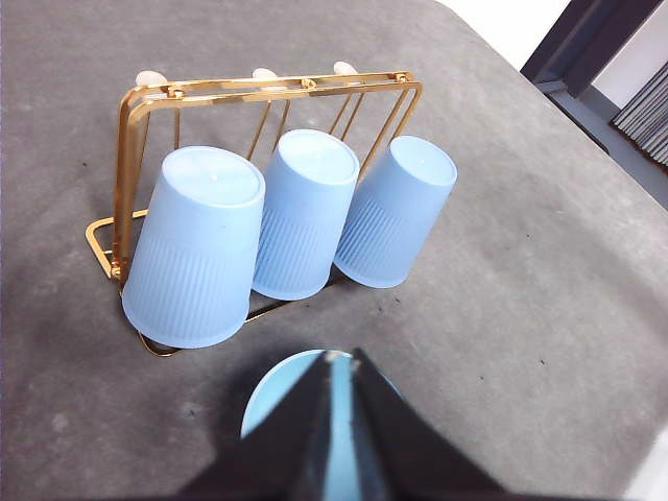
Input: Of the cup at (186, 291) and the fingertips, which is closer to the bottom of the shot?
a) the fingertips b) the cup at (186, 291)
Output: a
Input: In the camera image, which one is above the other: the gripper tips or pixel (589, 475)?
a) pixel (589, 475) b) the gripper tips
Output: b
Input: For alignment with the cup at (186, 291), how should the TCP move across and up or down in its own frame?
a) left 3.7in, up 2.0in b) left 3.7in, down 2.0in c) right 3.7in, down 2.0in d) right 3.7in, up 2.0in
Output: b
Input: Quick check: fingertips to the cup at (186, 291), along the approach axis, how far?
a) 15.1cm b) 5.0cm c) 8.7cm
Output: a
